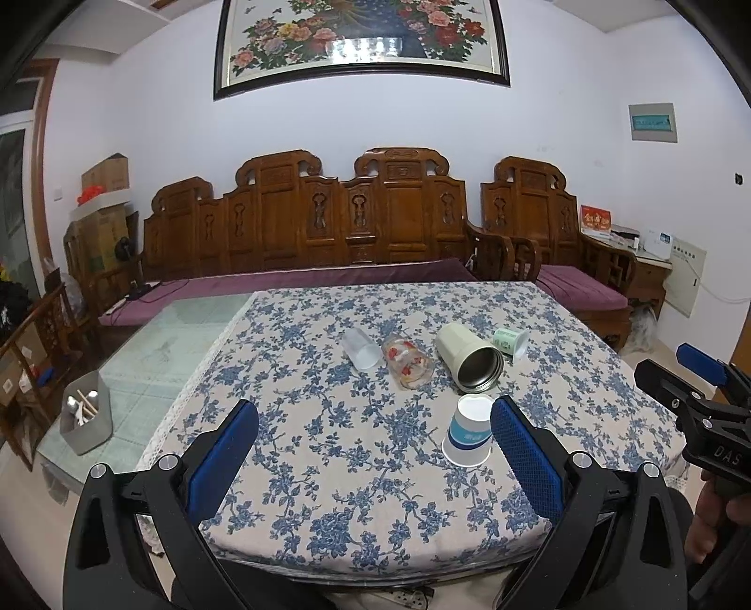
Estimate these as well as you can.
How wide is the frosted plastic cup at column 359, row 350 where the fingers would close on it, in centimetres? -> 5.5
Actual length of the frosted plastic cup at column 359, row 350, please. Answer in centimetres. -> 8.9
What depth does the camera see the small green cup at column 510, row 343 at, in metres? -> 0.532
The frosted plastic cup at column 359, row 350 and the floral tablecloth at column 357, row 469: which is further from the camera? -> frosted plastic cup
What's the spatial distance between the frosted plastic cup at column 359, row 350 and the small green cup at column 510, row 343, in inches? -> 11.8
